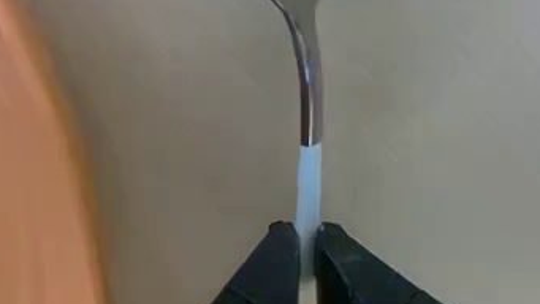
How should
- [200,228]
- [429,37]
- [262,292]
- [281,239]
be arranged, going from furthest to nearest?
[200,228] > [429,37] > [281,239] > [262,292]

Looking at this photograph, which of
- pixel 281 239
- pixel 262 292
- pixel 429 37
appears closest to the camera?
pixel 262 292

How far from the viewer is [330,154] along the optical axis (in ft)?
0.42

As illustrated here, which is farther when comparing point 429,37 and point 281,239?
point 429,37

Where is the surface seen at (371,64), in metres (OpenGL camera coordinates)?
(0.024, 0.020, -0.121)

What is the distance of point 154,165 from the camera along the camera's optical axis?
137 mm

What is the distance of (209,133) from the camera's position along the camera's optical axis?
13.2 centimetres

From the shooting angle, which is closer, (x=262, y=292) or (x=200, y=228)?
(x=262, y=292)

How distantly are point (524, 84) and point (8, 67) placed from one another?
12.3 cm

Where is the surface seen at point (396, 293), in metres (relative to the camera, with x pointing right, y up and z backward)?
(0.018, -0.021, -0.074)

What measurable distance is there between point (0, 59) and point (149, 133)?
0.130ft

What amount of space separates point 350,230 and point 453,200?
2.7 centimetres

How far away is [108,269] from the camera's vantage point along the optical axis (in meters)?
0.15

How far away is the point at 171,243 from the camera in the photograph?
5.70 inches

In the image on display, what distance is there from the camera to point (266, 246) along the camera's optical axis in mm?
92

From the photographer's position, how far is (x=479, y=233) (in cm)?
13.4

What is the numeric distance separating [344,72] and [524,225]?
62 millimetres

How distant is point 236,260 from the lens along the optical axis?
0.14 m

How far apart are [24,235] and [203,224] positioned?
0.158 feet

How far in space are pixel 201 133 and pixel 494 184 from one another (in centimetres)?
7.5

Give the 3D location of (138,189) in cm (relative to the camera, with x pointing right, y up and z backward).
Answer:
(-3.6, -1.0, -14.0)

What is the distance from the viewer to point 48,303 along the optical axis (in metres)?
0.14

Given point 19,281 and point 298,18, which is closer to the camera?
point 298,18
